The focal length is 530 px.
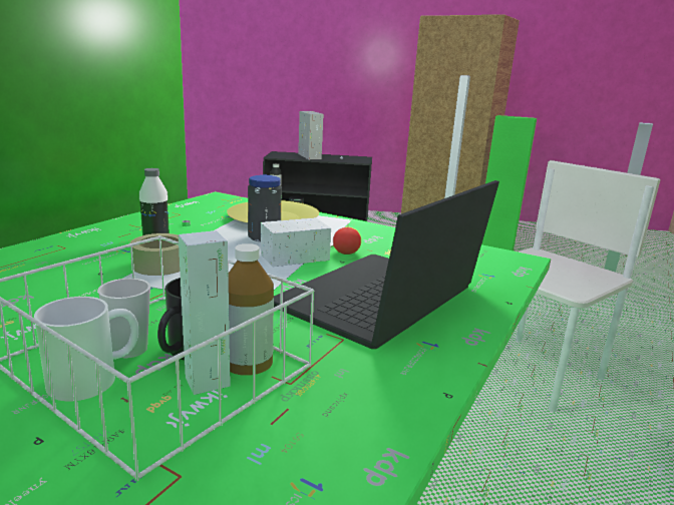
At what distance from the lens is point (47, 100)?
1.20 m

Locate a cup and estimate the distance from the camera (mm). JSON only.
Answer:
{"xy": [130, 305], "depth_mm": 661}

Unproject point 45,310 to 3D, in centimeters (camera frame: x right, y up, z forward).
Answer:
(-34.8, -6.9, 61.0)

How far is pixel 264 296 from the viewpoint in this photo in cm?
64.6

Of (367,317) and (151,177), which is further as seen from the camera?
(151,177)

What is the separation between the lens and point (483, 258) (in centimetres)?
115.1

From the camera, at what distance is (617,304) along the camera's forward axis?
7.082 feet

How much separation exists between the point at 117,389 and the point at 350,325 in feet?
1.11

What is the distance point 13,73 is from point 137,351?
2.658ft

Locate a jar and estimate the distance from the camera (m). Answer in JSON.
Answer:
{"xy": [263, 202], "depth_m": 1.130}

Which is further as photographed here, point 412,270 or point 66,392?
point 412,270

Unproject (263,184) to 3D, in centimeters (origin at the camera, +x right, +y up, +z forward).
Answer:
(-15.8, 14.5, 112.0)

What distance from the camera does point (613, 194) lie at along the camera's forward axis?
6.912 ft

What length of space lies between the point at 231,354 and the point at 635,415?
1.93 metres

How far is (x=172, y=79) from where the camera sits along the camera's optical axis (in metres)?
1.52

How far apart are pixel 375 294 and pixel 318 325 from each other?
14.3 centimetres

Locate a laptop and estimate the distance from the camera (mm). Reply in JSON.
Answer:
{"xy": [412, 276], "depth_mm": 761}

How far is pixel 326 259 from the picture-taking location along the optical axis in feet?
3.53

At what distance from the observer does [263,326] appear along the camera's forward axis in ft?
2.16

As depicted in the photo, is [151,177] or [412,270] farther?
[151,177]
